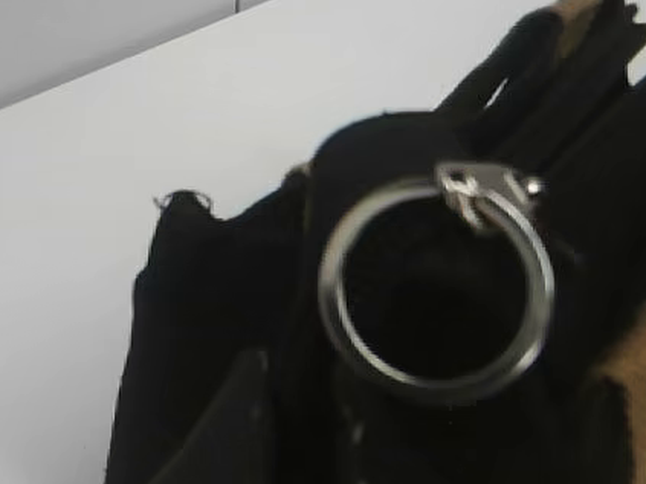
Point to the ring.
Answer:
(437, 287)

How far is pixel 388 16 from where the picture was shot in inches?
21.79

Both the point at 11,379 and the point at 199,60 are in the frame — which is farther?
the point at 199,60

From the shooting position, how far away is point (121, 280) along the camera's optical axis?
1.185 feet

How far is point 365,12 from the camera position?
55.4 cm

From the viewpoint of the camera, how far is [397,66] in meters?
0.51

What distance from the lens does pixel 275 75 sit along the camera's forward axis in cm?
48.7

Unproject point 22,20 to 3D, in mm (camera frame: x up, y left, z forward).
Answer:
(128, 173, 421)

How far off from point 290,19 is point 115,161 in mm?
191

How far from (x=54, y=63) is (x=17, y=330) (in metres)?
0.20

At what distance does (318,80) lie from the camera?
48.8 centimetres

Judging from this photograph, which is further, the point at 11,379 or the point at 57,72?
the point at 57,72

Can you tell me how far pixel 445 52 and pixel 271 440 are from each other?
0.47 metres

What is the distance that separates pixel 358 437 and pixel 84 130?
0.38m

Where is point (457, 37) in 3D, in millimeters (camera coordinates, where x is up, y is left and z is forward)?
(148, -97, 541)

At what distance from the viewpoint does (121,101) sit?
0.45 meters

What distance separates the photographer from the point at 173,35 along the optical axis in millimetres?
516
